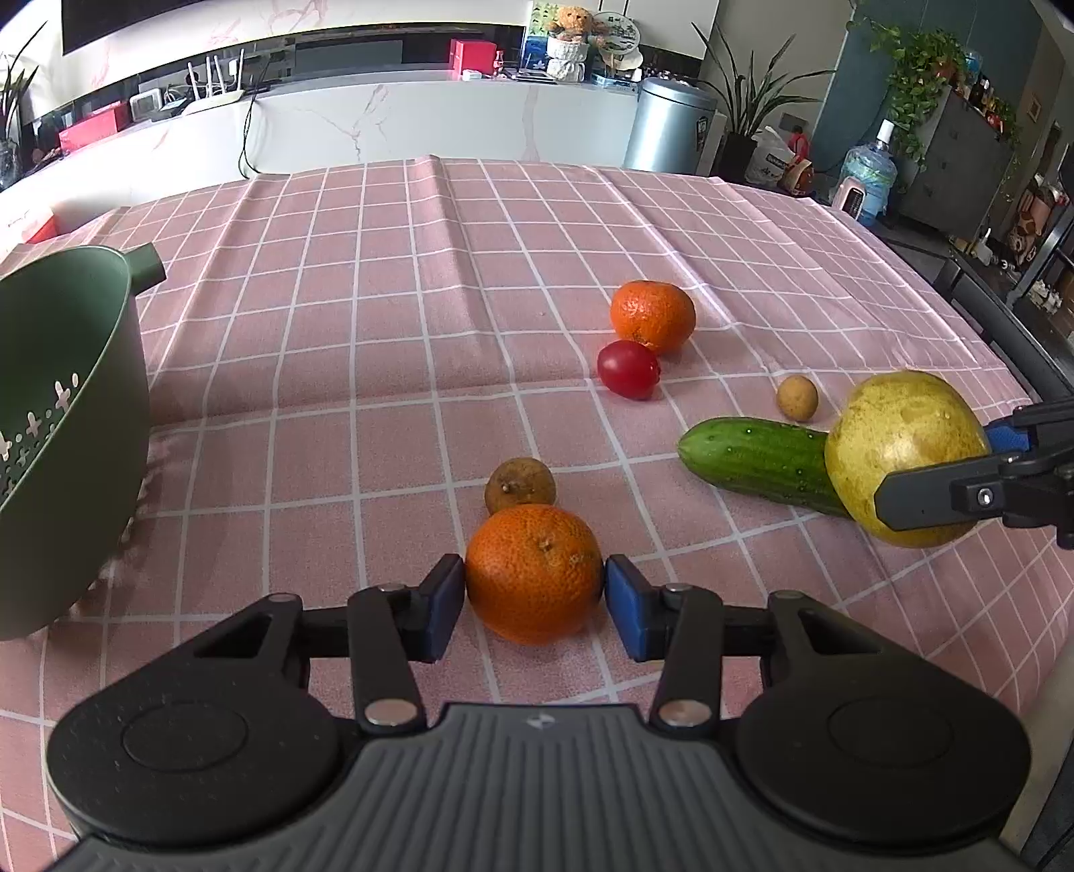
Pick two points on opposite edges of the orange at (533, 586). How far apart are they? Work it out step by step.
Real span ~ 4.3 cm
Edges: (533, 504), (533, 644)
Span in pixels = 644 - 504 = 140 px
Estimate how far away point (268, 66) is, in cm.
109.6
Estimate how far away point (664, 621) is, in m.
0.105
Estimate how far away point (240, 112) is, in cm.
103.6
